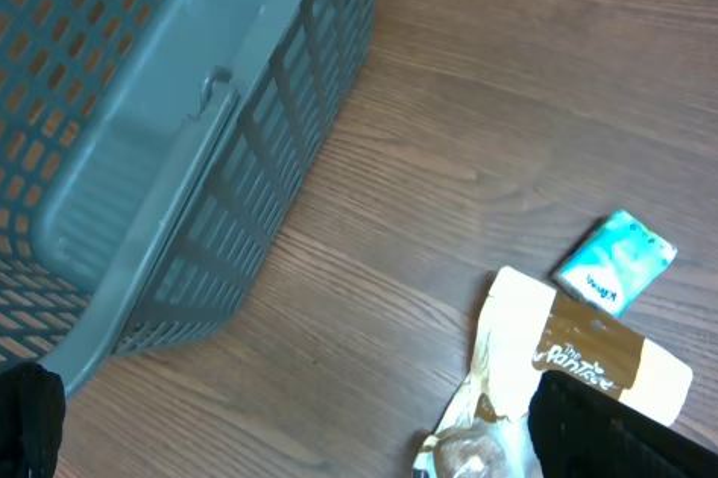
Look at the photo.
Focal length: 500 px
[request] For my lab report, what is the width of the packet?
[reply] The packet is approximately 0.078 m in width.
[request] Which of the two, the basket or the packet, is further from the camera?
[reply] Of the basket and the packet, the one sitting further away is the basket.
